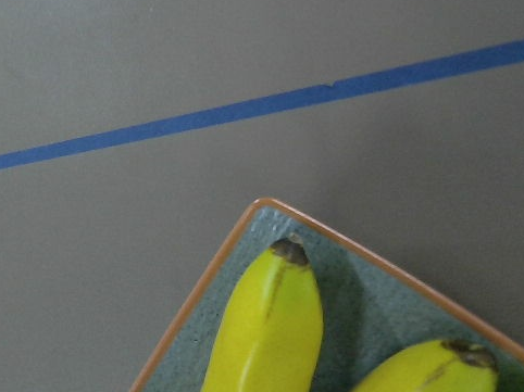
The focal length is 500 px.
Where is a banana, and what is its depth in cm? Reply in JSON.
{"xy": [265, 351], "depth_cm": 17.8}
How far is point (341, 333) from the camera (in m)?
0.203
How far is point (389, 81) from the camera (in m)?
0.255
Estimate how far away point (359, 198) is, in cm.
25.5
